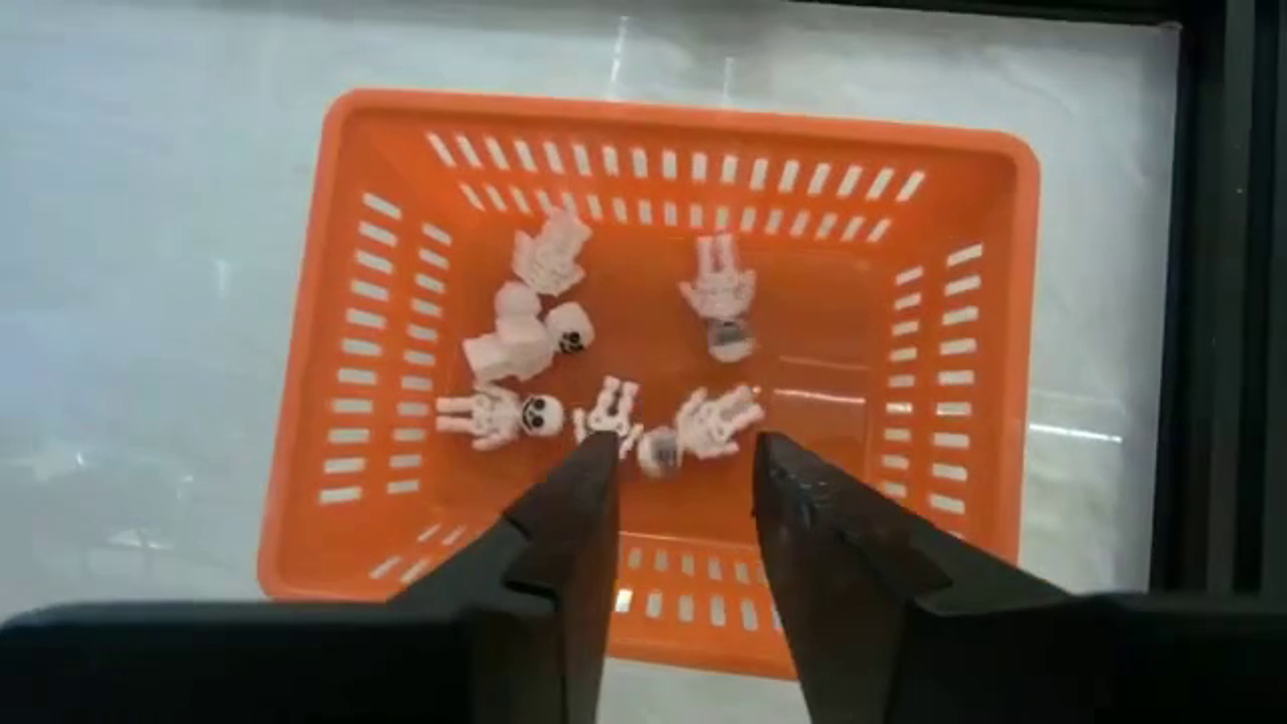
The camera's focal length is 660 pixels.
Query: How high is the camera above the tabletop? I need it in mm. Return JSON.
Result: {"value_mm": 190}
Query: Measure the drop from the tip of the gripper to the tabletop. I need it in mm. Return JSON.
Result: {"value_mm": 79}
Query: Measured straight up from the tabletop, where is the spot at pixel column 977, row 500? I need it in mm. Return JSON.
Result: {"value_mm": 50}
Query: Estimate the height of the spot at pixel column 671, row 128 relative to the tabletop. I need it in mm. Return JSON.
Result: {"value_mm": 55}
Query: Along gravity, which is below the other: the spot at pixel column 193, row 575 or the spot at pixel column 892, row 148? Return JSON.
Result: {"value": "spot at pixel column 193, row 575"}
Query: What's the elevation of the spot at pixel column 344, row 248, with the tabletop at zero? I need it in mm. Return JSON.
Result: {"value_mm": 50}
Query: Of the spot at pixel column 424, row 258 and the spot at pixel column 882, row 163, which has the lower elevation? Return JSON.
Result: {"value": "spot at pixel column 424, row 258"}
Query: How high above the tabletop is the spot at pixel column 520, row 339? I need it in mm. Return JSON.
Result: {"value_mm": 16}
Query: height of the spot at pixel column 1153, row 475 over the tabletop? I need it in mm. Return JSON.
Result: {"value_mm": 0}
